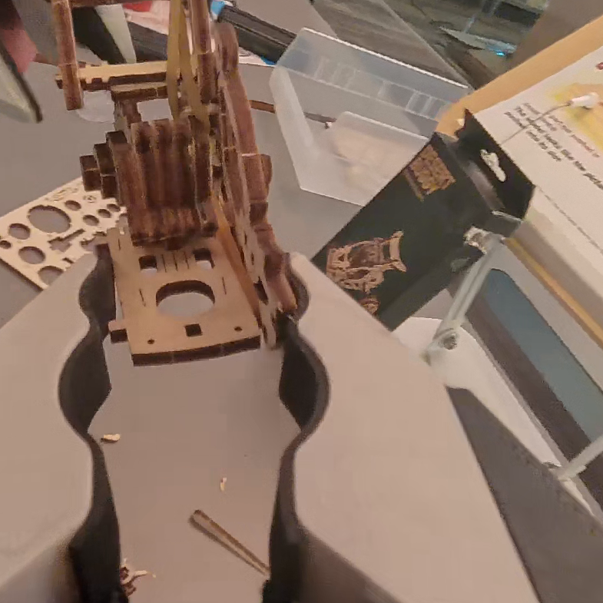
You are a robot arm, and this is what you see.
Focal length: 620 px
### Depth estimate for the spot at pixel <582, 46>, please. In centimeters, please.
Its depth is about 49.3 cm.

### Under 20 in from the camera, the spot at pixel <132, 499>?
yes

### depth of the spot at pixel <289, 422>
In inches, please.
Estimated at 17.3 in.

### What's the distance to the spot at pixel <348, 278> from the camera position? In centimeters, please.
The spot at pixel <348, 278> sits about 45.9 cm away.

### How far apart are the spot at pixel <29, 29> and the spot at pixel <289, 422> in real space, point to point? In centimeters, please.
That's roughly 31.4 cm.

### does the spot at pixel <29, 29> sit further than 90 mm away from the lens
yes

